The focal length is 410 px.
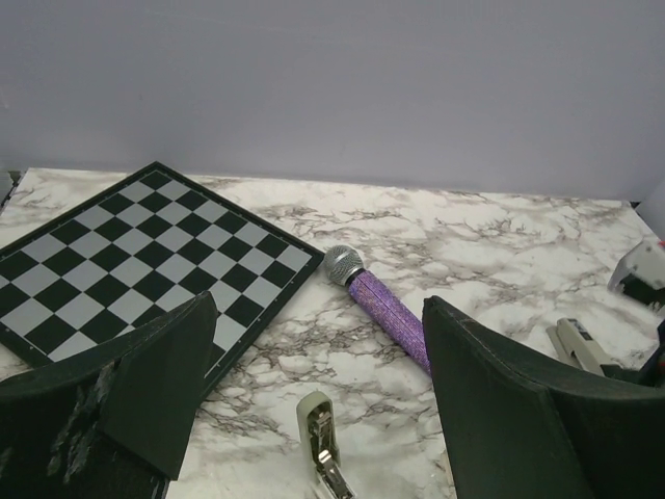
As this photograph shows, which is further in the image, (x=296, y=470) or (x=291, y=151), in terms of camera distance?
(x=291, y=151)

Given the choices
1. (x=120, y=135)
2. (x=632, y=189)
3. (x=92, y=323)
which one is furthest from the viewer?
(x=632, y=189)

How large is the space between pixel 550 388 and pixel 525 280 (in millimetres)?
626

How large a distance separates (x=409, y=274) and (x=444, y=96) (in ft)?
0.933

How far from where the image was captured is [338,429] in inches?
16.98

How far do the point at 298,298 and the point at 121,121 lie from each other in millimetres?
371

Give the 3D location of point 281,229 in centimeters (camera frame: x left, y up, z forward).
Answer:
(7.8, 3.6, 58.7)

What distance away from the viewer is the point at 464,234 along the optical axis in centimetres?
68.4

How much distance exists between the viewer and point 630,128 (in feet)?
2.369

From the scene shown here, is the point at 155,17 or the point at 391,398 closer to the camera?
the point at 391,398

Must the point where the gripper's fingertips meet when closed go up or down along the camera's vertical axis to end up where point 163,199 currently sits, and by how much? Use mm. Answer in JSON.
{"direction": "up", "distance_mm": 99}

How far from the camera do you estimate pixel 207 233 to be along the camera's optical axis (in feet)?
1.828

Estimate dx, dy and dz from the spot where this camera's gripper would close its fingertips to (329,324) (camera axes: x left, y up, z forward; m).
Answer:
(0.001, -0.071, 0.368)

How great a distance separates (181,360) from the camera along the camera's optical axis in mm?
117

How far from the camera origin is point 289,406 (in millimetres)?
439

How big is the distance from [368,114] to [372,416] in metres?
0.440

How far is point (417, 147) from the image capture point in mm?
693

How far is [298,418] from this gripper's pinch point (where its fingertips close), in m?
0.226

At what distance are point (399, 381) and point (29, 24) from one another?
0.620 m

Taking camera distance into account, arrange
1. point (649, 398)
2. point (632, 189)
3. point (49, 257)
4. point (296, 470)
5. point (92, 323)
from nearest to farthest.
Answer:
point (649, 398)
point (296, 470)
point (92, 323)
point (49, 257)
point (632, 189)

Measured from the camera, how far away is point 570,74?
63.0 cm

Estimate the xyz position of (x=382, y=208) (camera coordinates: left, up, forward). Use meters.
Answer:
(-0.081, 0.078, 0.692)

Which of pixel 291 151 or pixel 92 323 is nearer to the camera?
pixel 92 323

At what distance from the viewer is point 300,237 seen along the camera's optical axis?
0.612 metres

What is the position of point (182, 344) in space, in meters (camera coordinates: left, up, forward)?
(0.045, -0.026, 0.118)

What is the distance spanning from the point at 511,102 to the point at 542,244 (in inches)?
9.67

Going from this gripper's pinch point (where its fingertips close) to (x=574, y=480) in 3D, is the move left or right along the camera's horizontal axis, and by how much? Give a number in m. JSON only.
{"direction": "right", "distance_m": 0.043}
